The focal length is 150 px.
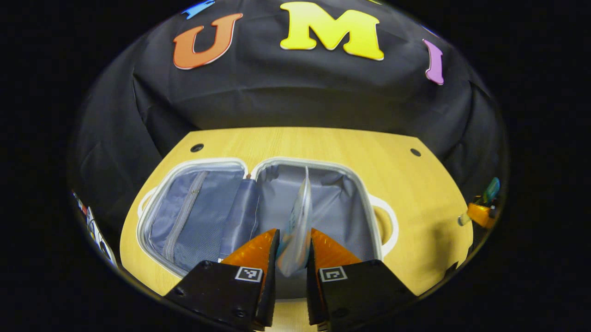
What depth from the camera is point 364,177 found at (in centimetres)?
36.5

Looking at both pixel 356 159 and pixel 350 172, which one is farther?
pixel 356 159

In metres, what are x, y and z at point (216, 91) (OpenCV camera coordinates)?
(-0.277, -0.307, 0.402)

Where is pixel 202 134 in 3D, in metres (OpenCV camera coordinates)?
(-0.377, -0.153, 0.498)

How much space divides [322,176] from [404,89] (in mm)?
503

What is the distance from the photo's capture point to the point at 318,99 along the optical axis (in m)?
0.439

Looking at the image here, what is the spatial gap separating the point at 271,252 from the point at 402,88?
2.100ft

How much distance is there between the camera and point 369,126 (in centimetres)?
51.6

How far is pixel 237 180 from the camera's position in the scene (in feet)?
0.881

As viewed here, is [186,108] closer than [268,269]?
No

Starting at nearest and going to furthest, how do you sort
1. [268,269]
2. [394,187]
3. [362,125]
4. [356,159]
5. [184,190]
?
[268,269]
[184,190]
[394,187]
[356,159]
[362,125]

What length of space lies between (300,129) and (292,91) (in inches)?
6.53

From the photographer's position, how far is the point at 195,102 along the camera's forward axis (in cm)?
41.7

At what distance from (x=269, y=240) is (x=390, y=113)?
0.613m

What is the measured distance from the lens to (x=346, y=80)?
0.375 meters

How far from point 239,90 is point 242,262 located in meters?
0.521

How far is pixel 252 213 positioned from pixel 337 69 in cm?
49.4

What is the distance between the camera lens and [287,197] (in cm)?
29.5

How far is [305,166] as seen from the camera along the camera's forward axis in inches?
11.76

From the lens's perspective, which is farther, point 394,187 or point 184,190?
point 394,187

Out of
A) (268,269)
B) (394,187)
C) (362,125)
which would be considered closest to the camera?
(268,269)

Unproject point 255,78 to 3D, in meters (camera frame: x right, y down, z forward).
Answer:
(-0.127, -0.330, 0.379)

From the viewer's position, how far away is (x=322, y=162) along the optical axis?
0.968 ft
